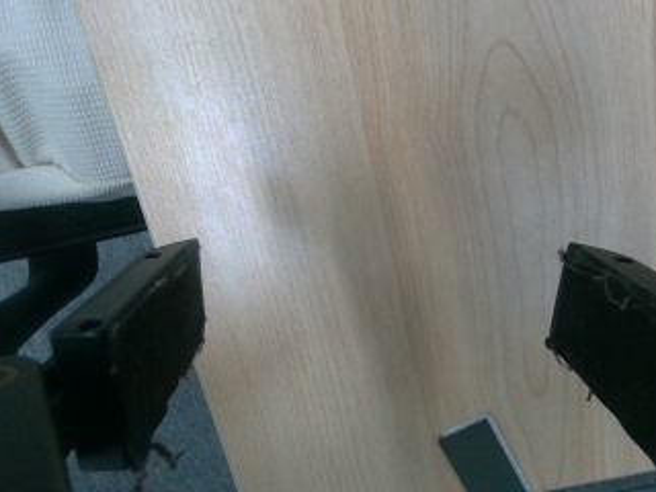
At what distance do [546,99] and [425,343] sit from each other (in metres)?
0.091

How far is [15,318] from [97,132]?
0.615 feet

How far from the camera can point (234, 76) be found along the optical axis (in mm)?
142

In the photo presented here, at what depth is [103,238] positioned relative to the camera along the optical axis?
31.4 cm

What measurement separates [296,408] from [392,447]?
0.041 m

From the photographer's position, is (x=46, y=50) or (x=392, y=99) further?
(x=46, y=50)

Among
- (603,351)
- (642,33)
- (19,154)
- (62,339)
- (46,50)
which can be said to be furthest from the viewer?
(19,154)

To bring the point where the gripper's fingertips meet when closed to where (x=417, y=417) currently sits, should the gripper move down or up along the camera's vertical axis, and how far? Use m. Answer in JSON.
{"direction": "down", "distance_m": 0.059}

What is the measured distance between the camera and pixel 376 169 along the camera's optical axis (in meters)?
0.147

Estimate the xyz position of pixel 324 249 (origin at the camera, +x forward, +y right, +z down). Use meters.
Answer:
(0.154, -0.001, 0.001)

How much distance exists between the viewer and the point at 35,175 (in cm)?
22.7

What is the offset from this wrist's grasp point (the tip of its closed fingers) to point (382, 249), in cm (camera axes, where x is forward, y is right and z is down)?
(4.1, 0.9, -0.5)

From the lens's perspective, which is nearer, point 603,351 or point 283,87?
point 603,351

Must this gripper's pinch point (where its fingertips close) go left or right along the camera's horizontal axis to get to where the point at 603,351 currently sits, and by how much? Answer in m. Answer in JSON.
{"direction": "right", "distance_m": 0.041}

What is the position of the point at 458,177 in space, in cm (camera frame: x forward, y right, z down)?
(14.7, 4.3, -2.3)

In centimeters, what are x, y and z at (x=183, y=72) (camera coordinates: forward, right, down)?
(14.2, -4.6, -5.5)

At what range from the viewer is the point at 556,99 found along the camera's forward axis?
5.54 inches

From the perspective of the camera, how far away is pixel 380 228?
152 mm

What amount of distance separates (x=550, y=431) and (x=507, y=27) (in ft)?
0.478

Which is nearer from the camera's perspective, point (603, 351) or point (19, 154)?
point (603, 351)

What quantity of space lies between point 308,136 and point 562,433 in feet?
0.480

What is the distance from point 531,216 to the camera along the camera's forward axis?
15.0 cm

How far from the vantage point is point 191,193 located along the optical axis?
151 mm

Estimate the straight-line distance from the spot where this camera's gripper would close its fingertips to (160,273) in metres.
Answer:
0.051

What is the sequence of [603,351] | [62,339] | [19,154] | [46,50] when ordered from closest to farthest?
[62,339], [603,351], [46,50], [19,154]

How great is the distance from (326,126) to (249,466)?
133 millimetres

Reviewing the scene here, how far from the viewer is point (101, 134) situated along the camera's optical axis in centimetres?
20.4
